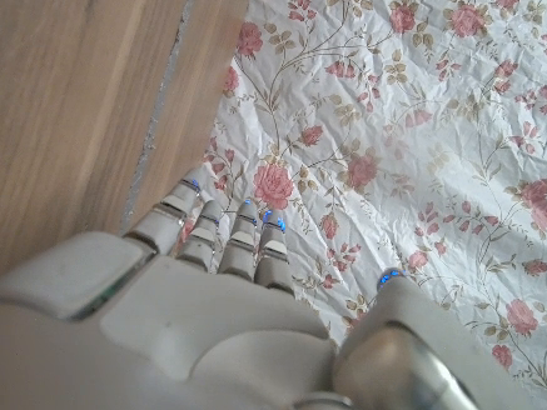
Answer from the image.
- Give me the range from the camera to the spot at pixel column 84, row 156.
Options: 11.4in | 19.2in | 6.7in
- 6.7in
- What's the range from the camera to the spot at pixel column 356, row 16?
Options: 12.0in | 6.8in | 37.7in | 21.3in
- 21.3in
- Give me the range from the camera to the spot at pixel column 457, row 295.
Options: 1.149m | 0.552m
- 0.552m
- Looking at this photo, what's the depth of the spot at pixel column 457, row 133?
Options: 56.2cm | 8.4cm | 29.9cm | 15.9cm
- 56.2cm
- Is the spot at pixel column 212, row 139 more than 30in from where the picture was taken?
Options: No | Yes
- No
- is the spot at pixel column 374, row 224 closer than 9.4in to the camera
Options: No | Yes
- No
